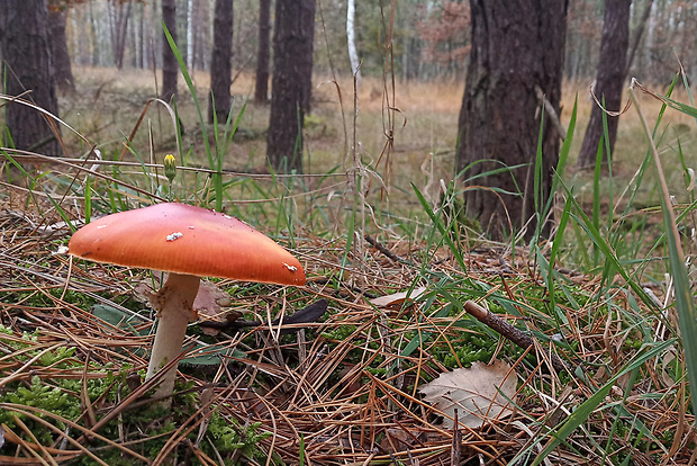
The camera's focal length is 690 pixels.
Q1. I'd like to know the width of the dry stick at (508, 331).
A1. 8 mm

Q2. Is the width of the mushroom above 200 mm?
A2. no

Q3. How wide do my fingers need to spread to hold the mushroom stem?
A3. 15 mm

